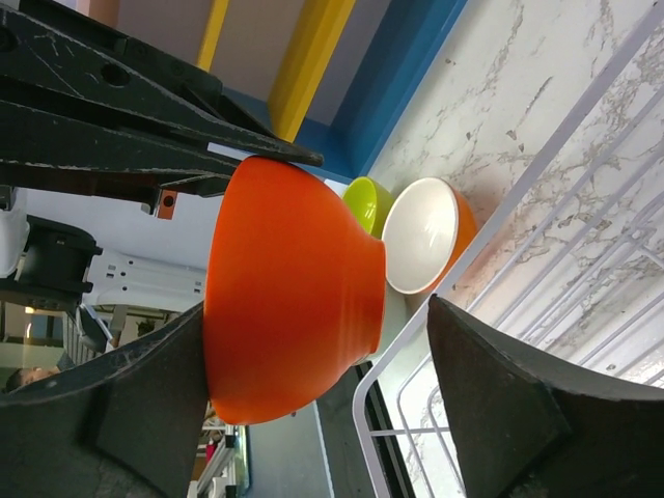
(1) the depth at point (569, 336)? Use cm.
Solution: 30
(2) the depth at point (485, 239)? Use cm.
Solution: 24
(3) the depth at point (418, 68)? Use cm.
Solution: 54
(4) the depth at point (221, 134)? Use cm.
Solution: 15
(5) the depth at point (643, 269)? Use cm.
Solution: 26
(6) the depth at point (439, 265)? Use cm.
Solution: 42
